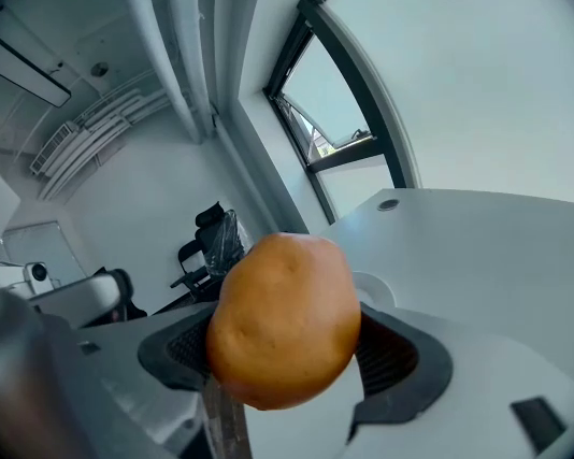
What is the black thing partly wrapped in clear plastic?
It is an office chair.
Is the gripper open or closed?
Partly open, around an object
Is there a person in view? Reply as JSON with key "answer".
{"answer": "no"}
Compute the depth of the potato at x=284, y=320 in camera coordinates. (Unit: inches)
~2.3 inches
